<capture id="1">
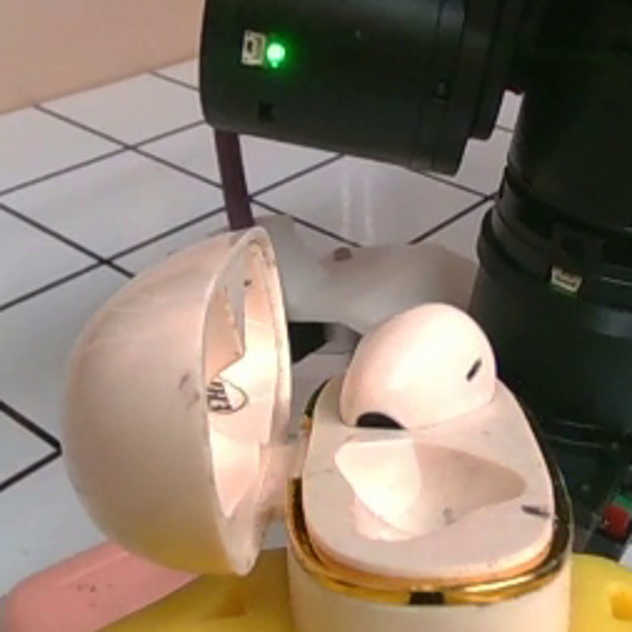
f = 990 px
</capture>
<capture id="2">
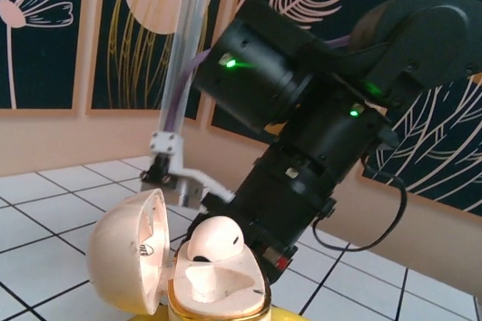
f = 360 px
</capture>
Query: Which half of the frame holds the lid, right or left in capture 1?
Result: left
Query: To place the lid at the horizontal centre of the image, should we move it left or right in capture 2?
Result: right
